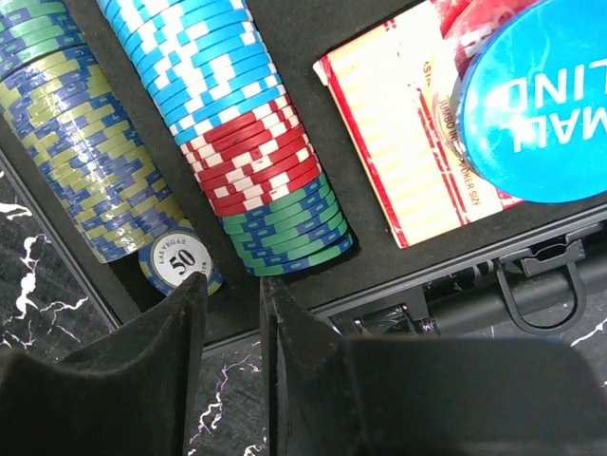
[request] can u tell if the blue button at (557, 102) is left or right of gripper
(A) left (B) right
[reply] B
